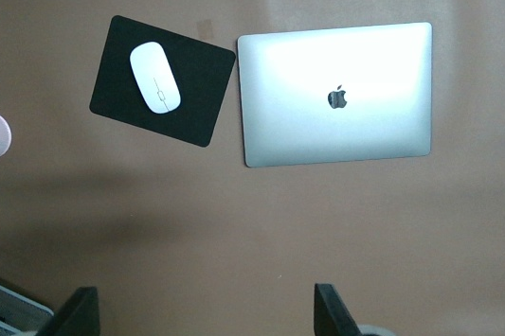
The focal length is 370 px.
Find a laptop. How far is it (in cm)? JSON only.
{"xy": [330, 96], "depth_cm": 58.6}
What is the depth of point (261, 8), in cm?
57.3
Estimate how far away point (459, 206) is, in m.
0.61
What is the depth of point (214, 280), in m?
0.65
